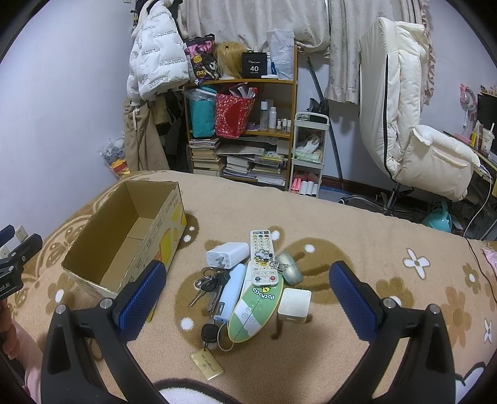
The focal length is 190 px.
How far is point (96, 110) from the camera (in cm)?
91.0
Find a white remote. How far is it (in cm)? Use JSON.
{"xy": [263, 258], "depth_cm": 32.0}
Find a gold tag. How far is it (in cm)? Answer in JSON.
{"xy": [207, 364], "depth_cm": 19.8}
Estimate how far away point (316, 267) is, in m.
0.332
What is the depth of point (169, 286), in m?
0.299
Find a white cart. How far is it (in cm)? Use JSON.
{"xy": [311, 149], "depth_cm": 104.9}
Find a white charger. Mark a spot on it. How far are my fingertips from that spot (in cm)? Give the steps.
Where the fingertips would meet: at (248, 259), depth ≈ 12.9 cm
White charger: at (228, 254), depth ≈ 30.1 cm
Ahead = object depth - fingertip depth = 30.1 - 12.9 = 17.2 cm
Right of the fingertips ≈ -3.1 cm
Down from the fingertips ≈ 4.1 cm
Total distance = √(ahead² + right² + down²) = √(17.2² + (-3.1)² + 4.1²) = 18.0 cm
